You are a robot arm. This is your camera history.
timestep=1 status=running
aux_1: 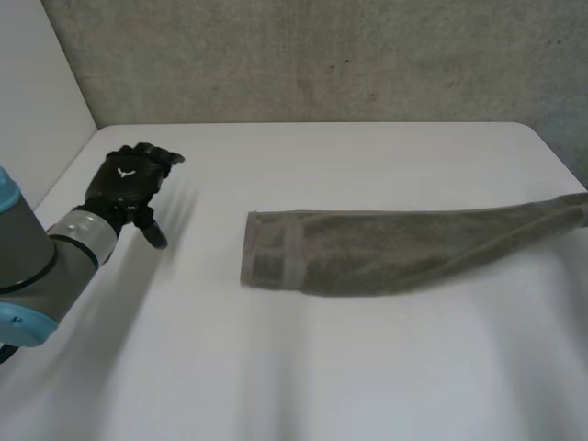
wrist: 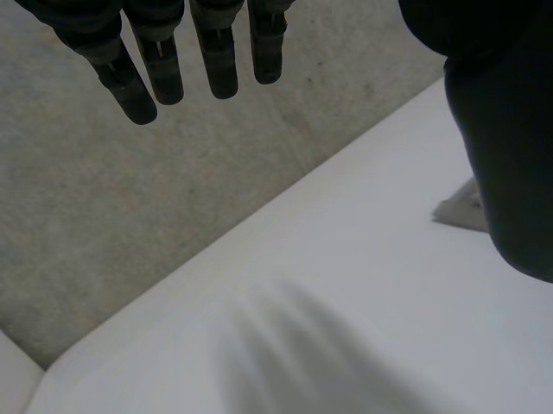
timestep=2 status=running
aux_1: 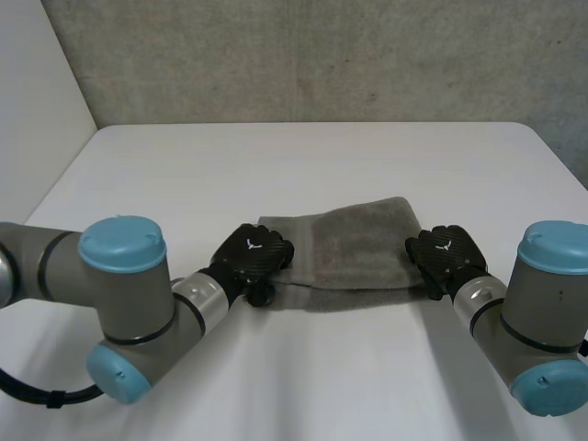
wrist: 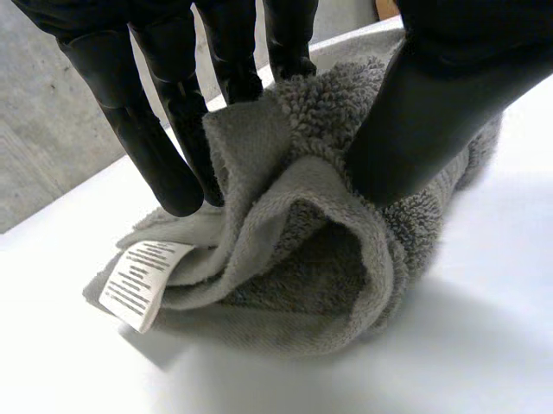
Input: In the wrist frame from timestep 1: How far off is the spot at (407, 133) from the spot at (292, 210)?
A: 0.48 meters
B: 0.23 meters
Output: B
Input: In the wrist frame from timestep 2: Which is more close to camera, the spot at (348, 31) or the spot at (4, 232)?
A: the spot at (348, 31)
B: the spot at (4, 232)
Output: B
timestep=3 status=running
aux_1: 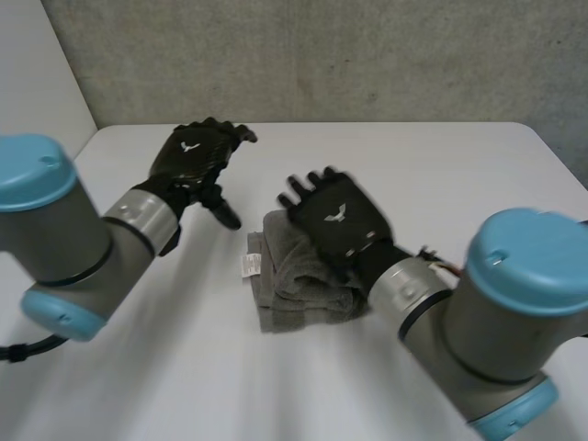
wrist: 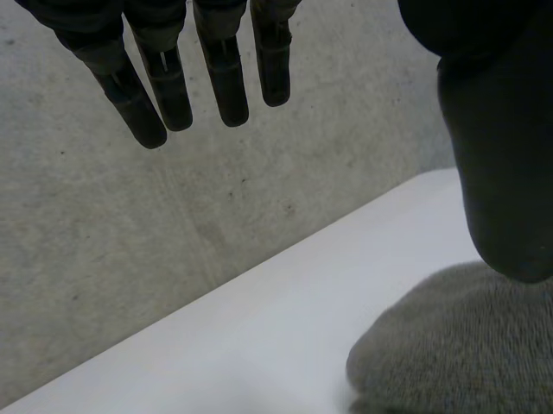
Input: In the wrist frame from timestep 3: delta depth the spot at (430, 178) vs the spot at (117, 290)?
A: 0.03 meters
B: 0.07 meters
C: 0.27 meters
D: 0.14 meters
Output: C
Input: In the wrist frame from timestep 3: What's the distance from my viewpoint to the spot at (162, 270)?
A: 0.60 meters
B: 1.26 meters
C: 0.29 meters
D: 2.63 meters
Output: A
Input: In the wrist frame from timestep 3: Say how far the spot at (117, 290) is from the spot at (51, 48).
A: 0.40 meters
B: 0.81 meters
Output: A
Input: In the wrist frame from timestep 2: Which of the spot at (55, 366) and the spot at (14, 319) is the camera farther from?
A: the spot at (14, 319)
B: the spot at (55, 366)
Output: A
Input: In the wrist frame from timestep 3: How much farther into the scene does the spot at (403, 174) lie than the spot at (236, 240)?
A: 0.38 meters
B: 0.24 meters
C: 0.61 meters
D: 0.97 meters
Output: B
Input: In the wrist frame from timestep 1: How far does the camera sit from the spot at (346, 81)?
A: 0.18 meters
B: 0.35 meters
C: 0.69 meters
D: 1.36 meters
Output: C
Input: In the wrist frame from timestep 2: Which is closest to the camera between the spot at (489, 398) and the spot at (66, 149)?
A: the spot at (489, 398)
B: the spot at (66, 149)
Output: A
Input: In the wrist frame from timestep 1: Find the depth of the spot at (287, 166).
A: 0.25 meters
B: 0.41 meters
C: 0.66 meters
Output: C
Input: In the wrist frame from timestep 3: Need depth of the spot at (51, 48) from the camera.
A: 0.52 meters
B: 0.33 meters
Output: A
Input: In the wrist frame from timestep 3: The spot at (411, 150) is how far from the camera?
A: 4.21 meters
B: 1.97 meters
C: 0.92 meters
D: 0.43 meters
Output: C
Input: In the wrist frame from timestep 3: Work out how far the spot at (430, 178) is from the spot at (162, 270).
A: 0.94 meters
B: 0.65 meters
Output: B
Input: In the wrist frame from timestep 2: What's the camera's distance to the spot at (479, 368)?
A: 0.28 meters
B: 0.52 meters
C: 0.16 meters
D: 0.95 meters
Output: C
